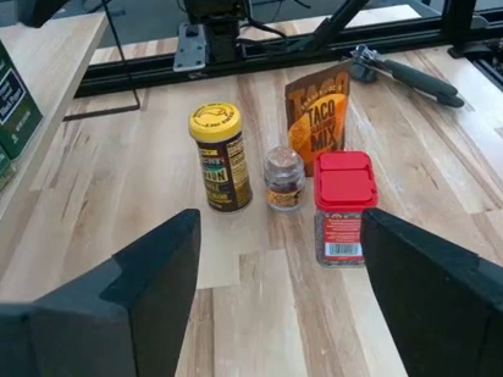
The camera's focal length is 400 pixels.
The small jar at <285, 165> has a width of 0.039 m.
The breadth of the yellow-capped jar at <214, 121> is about 0.043 m.
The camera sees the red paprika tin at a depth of 0.318 m.
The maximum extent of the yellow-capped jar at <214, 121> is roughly 0.114 m.
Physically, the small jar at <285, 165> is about 0.065 m in length.
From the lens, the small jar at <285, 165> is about 0.374 m away.
